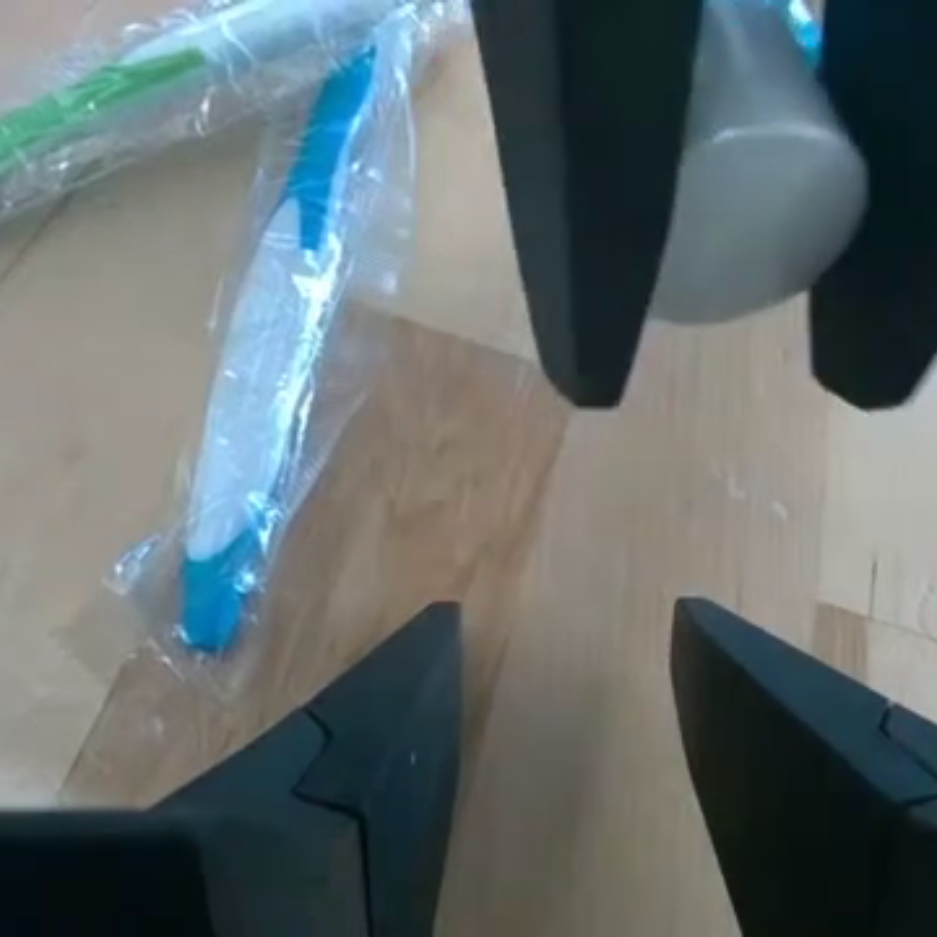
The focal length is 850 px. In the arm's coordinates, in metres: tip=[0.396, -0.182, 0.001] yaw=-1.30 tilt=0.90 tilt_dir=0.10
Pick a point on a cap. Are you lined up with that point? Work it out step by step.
Cap: pixel (758, 180)
Where the gripper would land if lowered straight down: (561, 645)
Error right in the image: about -0.003 m
Error up in the image: about 0.011 m
Image right, in the arm's axes = (cos(yaw), sin(yaw)) = (cos(-1.30), sin(-1.30)) = (0.267, -0.964)
Image up, in the arm's axes = (-sin(yaw), cos(yaw)) = (0.964, 0.267)
Move = error right * image right + error up * image up = -0.003 * (0.267, -0.964) + 0.011 * (0.964, 0.267) = (0.010, 0.006) m
Target = tip + move = (0.396, -0.182) + (0.010, 0.006) = (0.406, -0.176) m
Distance to move = sqrt(0.010^2 + 0.006^2) = 0.012 m
Lined up (within 0.02 m)? 0.012 < 0.02, so yes
